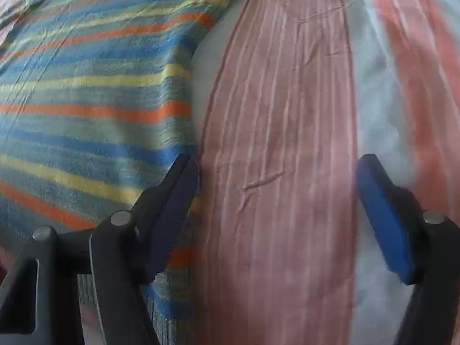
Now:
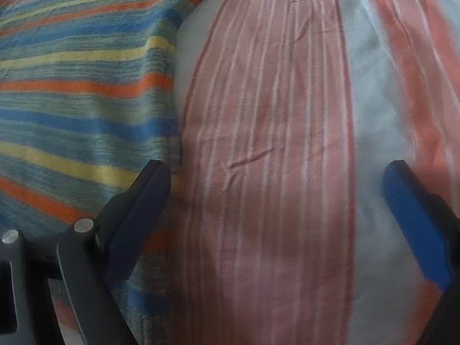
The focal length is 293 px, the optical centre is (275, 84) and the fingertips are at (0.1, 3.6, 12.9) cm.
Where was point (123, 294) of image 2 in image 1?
[152, 302]
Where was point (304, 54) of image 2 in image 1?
[313, 78]
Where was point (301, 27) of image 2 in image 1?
[311, 49]
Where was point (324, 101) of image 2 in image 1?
[331, 126]
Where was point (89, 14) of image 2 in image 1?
[107, 37]
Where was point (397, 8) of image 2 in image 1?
[404, 25]
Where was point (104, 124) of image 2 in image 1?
[128, 149]
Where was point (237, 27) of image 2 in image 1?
[249, 52]
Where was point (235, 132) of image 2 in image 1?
[249, 157]
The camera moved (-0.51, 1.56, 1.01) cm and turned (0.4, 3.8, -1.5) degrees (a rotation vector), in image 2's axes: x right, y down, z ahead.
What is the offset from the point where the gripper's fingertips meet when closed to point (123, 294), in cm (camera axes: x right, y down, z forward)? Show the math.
Same point in image 1: (152, 302)
Lens distortion: too large to triangulate
Depth by eye ≈ 8.6 cm
Right of the camera ≈ -6.3 cm
Down from the camera ≈ 8.7 cm
From the fingertips = (right, down, depth) - fingertips = (-6.3, 8.7, 8.6) - (0.1, 3.6, 12.9) = (-6.4, 5.1, -4.3) cm
Would closing now pinch that exact spot? no
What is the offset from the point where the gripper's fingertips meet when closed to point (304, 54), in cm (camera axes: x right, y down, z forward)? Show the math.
Same point in image 1: (313, 78)
Lens distortion: small
Without the rotation = (313, 78) rotated by (-0.4, -3.8, 1.5) degrees = (293, 81)
Disparity in y = 81 - 54 = 27 px
Pixels from centre = 81 - 84 = -3 px
Depth = (focal length · move down - pixels from centre · move ahead) / disparity = (293 · 1.56 - (-3) · 1.01) / 27 = (457.08 - (-3.03)) / 27 = 460.11 / 27 = 17.0 cm
Right of the camera = (x - centre x) · depth / focal length = (304 - 275) · 17.0 / 293 = 1.7 cm
Down from the camera = (y - centre y) · depth / focal length = (54 - 84) · 17.0 / 293 = -1.7 cm
From the fingertips = (right, down, depth) - fingertips = (1.7, -1.7, 17.0) - (0.1, 3.6, 12.9) = (1.6, -5.3, 4.1) cm
Would closing now pinch that exact spot? no
